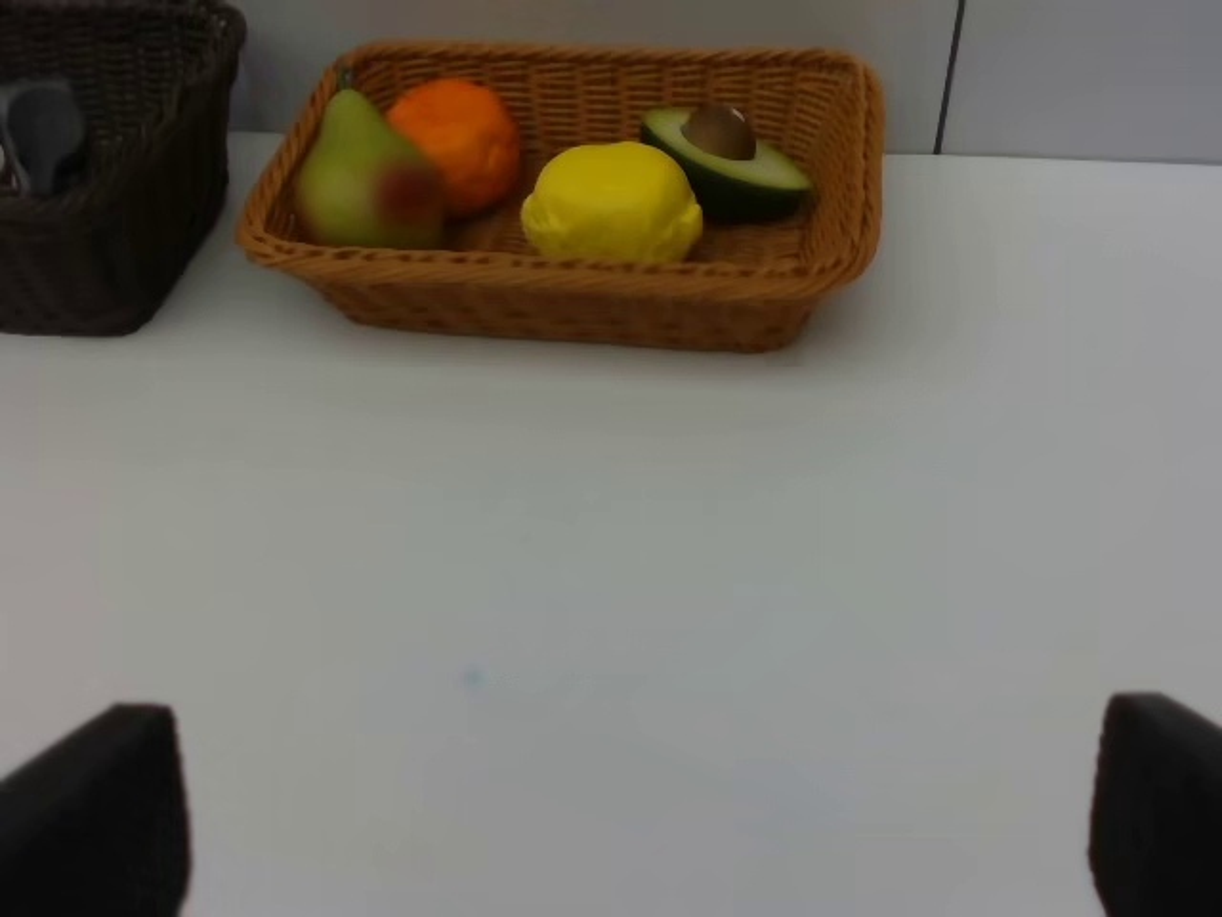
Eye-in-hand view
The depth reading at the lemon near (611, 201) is 53.1 cm.
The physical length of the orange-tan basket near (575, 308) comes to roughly 29.4 cm.
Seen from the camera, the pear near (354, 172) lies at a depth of 53.5 cm.
